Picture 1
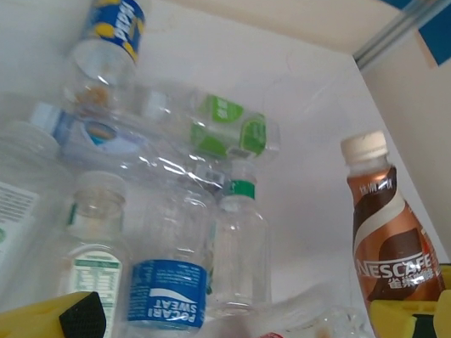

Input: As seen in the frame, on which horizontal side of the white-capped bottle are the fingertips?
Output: Right.
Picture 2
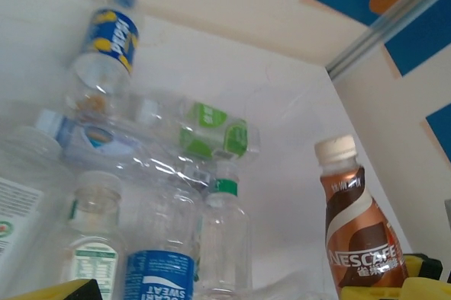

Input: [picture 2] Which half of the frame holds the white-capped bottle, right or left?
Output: Left.
